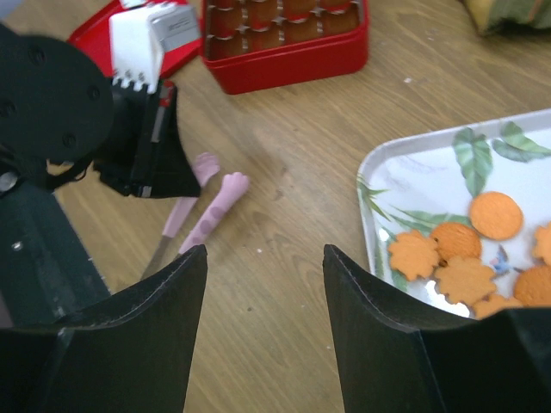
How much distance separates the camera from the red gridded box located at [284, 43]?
37.6 cm
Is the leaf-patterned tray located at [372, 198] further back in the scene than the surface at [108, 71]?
no
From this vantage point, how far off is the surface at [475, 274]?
27.7 cm
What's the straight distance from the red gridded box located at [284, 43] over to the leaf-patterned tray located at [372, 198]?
19.9 cm
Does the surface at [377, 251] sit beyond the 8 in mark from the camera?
yes
